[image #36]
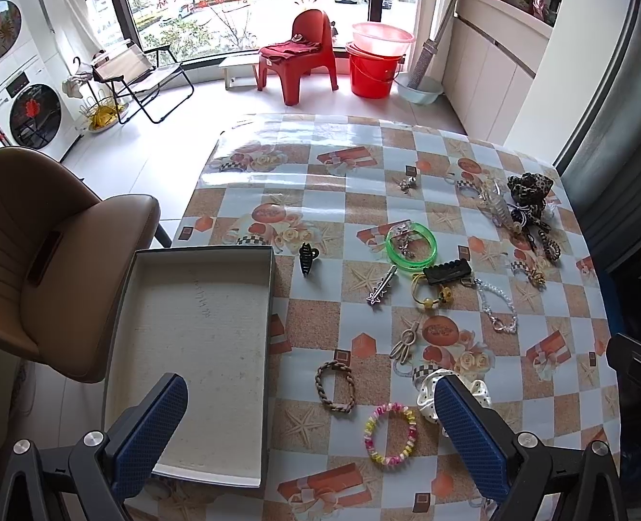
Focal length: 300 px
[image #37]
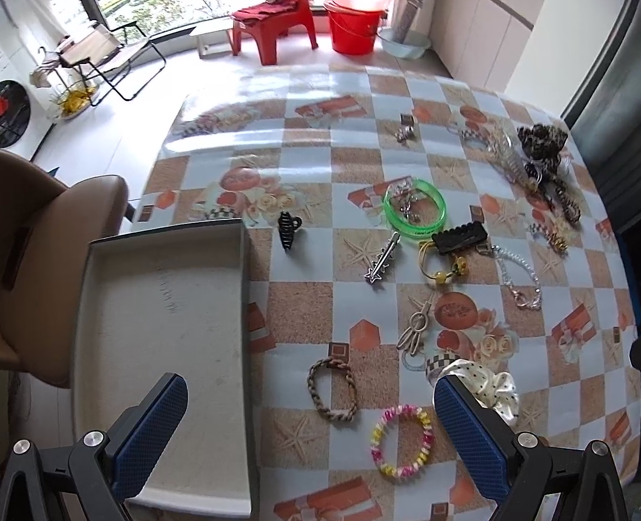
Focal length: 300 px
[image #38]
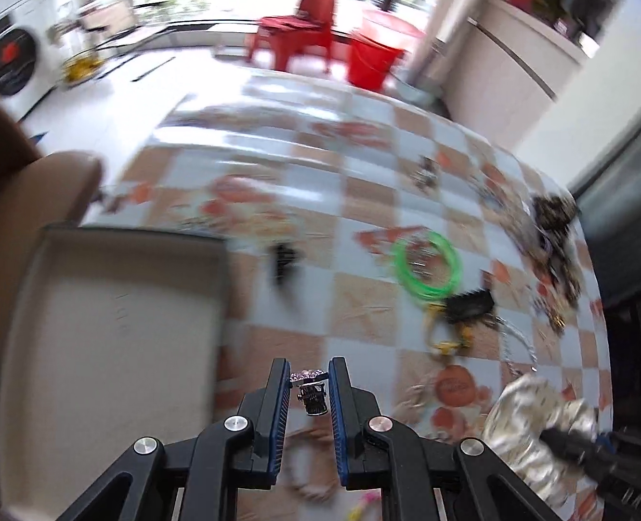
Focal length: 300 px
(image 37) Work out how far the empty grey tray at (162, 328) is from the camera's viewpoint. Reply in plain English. Looks like 0.279 meters.
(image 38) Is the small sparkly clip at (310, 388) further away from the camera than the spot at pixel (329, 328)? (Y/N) N
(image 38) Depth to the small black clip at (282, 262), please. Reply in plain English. Roughly 0.259 meters.
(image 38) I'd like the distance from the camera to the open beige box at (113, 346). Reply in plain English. Its depth is about 0.198 meters.
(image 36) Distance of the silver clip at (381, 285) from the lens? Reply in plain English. About 0.385 meters.
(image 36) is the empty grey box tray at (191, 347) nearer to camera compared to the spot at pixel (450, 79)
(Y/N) Y
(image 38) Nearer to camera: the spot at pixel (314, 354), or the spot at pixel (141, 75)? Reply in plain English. The spot at pixel (314, 354) is nearer the lens.
